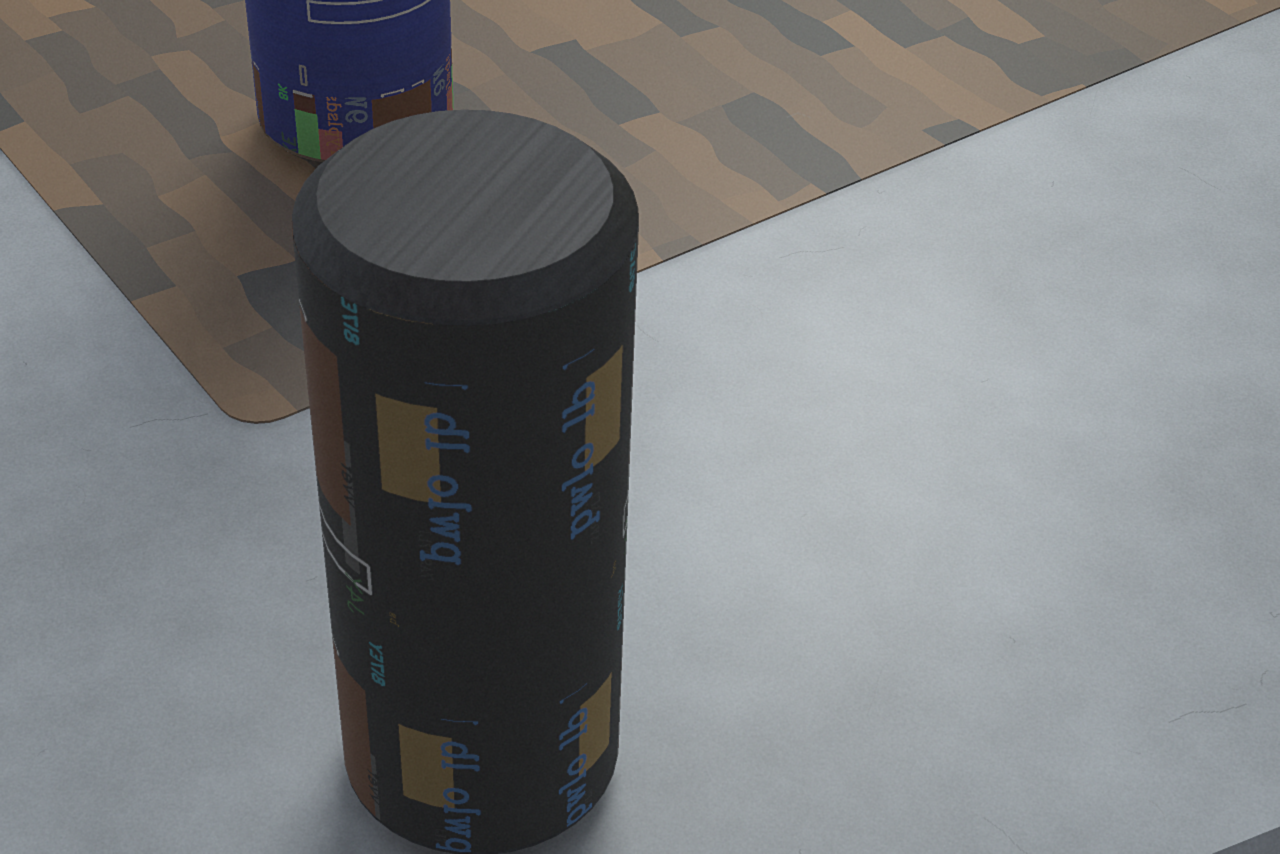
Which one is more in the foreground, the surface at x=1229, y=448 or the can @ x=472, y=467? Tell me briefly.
The can @ x=472, y=467 is nearer the lens.
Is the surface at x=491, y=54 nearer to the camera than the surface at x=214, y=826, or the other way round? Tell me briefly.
It's the surface at x=214, y=826.
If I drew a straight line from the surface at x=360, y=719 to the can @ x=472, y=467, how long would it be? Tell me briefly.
Estimated: 7.5 centimetres.
